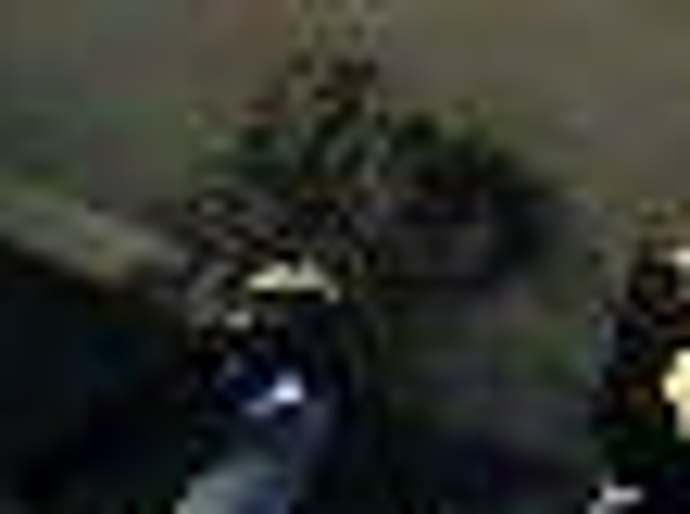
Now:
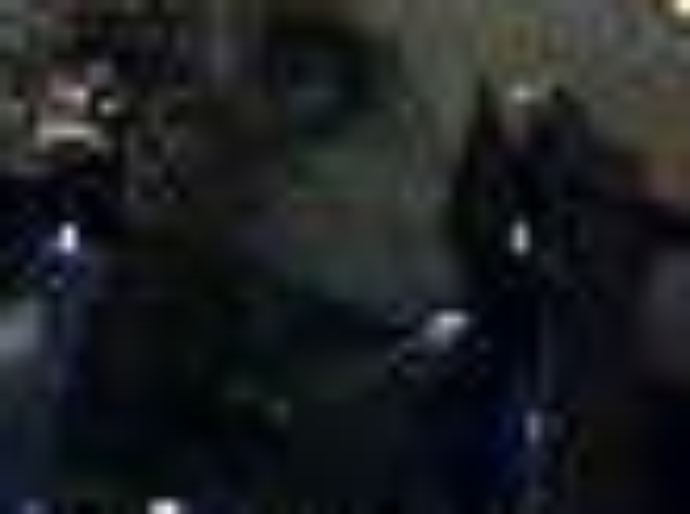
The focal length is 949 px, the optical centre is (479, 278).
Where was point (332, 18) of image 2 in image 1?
[495, 171]
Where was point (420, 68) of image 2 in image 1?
[587, 224]
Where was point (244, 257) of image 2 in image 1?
[408, 415]
